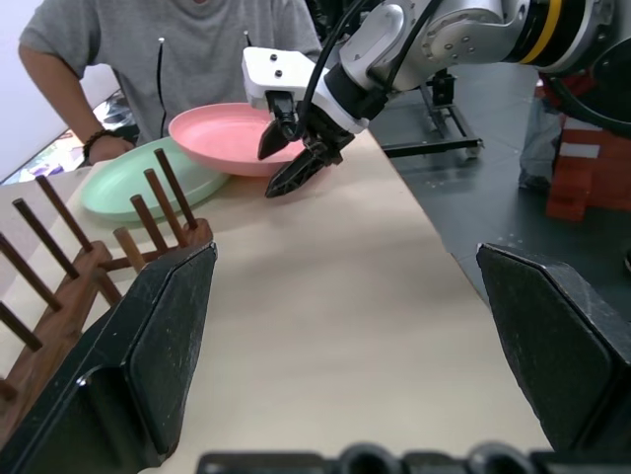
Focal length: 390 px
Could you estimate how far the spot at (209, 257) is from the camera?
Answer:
~99 mm.
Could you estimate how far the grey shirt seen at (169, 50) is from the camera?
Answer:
~804 mm.
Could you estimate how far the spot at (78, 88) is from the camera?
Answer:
~890 mm.
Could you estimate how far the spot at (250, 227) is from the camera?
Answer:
~385 mm.
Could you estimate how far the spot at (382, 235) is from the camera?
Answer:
~338 mm.
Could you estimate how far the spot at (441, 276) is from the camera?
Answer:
~287 mm.
